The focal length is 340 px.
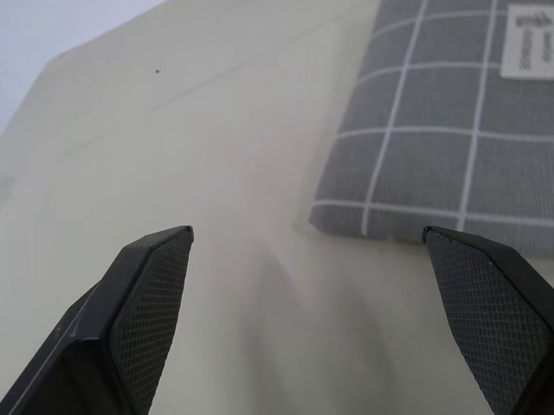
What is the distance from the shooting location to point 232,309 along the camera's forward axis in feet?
0.448

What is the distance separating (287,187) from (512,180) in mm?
95

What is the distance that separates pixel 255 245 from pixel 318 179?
0.045 meters

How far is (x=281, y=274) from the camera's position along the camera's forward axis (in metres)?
0.141

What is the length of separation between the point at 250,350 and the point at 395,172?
3.52 inches

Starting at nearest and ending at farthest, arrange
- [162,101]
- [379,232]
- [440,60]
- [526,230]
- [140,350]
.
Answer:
1. [140,350]
2. [526,230]
3. [379,232]
4. [440,60]
5. [162,101]

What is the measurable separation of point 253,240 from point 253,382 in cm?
6.1

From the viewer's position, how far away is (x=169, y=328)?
0.082 metres

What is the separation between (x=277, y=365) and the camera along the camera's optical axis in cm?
11.9

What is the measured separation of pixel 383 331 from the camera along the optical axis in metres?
0.113

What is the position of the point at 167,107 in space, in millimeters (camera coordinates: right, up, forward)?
(-97, 90, 301)

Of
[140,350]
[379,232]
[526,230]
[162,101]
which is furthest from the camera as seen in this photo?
[162,101]

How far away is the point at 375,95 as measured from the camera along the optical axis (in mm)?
166

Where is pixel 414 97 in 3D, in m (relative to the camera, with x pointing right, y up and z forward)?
(0.062, 0.051, 0.155)

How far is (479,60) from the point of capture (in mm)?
153

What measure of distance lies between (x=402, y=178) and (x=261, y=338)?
82 mm

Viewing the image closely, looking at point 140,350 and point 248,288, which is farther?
point 248,288

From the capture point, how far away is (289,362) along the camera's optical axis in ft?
0.390

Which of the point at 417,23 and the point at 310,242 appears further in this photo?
the point at 417,23

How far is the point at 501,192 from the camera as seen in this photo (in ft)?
0.385

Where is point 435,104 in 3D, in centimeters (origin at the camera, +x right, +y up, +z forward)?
(6.9, 4.6, 14.8)

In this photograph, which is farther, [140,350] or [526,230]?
[526,230]
